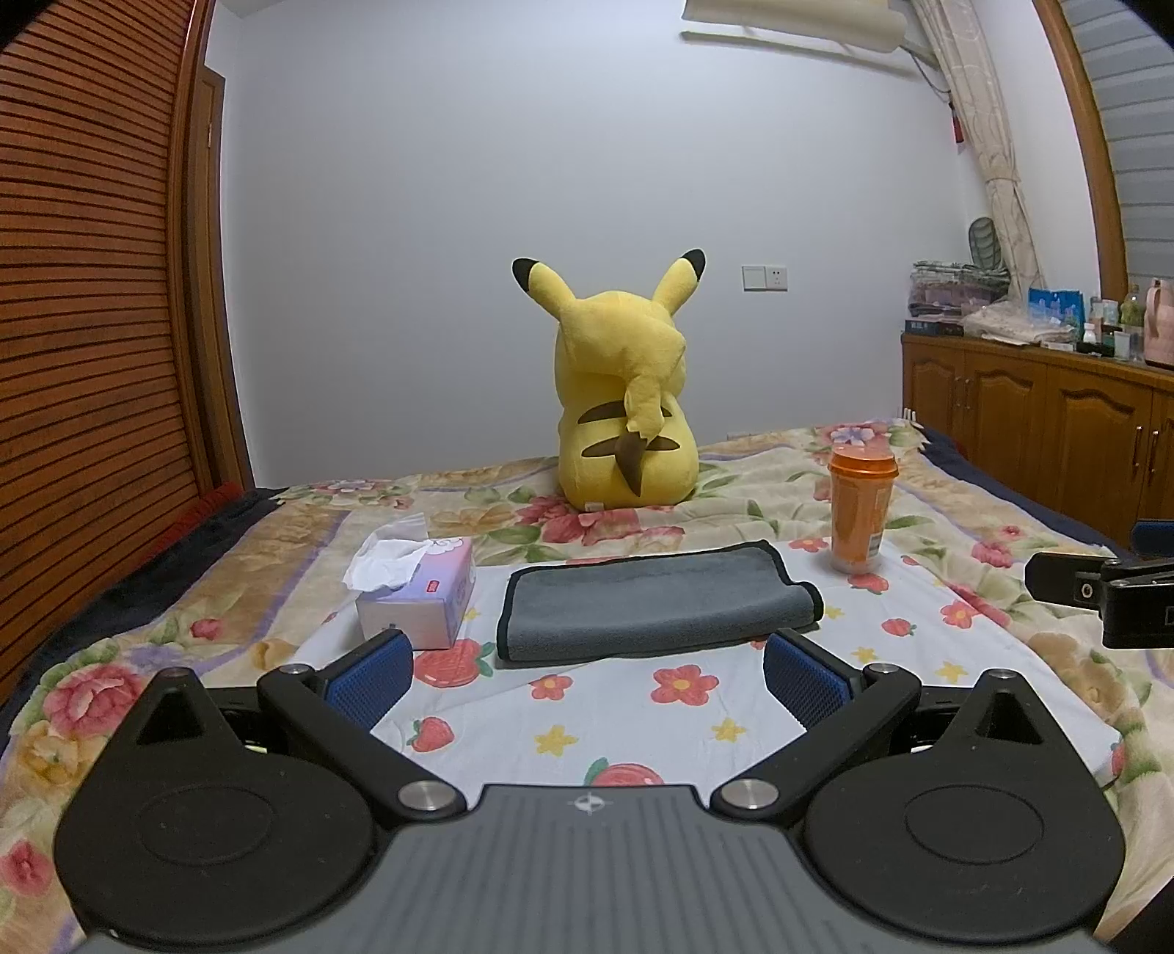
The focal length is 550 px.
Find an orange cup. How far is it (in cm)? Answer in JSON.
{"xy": [862, 472], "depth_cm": 52.5}
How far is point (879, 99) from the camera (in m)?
1.490
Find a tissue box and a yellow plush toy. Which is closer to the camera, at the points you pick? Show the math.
Tissue box: pixel (425, 607), depth ≈ 47.4 cm
Yellow plush toy: pixel (625, 442), depth ≈ 81.3 cm
Comparison: 47.4 < 81.3
Closer: tissue box
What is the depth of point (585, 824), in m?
0.055
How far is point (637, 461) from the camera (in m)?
0.823
